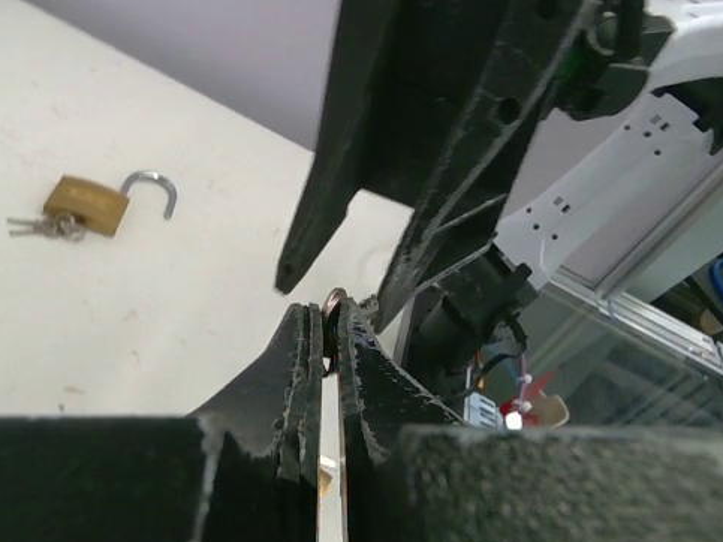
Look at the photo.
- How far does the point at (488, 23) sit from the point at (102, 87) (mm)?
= 643
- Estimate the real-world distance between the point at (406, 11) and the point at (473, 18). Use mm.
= 24
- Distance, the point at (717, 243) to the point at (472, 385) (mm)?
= 477
